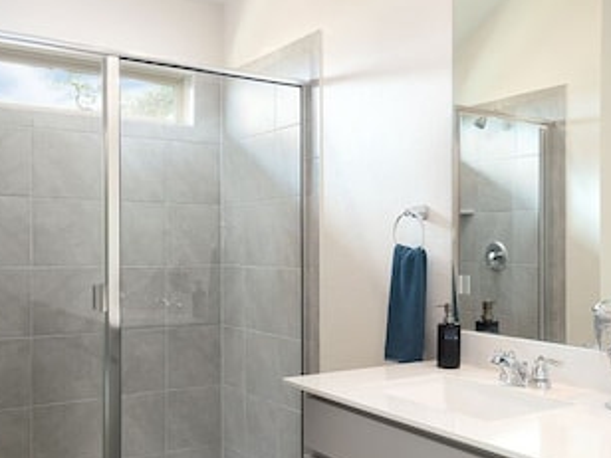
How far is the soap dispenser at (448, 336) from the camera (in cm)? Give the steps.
Edges: (449, 303), (447, 369)
Real span ≈ 21.0 cm
Span in the image = √((449 - 447)² + (369 - 303)²) = 66 px
Focal length ≈ 680 px
Distance from the camera = focal length × real span / span in the image = 680 × 21.0 / 66 = 216.4 cm
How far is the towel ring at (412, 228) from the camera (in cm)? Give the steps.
Edges: (413, 205), (413, 248)
Real span ≈ 14.8 cm
Span in the image = 248 - 205 = 43 px
Distance from the camera = focal length × real span / span in the image = 680 × 14.8 / 43 = 234.0 cm
